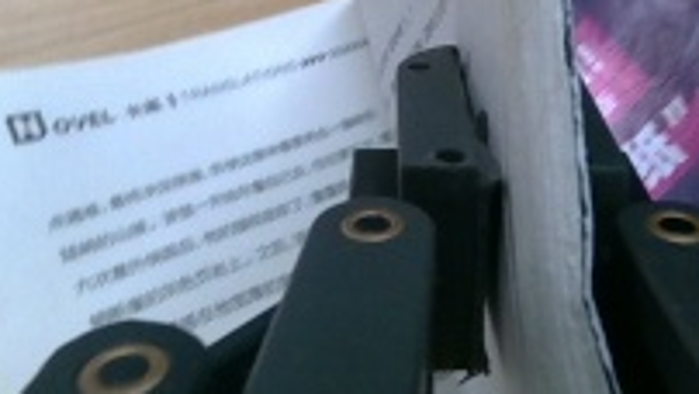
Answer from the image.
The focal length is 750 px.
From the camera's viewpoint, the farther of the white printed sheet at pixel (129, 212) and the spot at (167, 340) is the white printed sheet at pixel (129, 212).
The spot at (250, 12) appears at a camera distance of 0.187m.
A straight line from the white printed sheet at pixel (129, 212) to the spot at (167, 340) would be 0.089m long.
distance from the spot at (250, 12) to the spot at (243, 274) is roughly 0.073m
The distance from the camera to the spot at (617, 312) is 0.074m.
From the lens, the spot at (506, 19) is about 0.080m away.
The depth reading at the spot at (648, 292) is 0.065m.
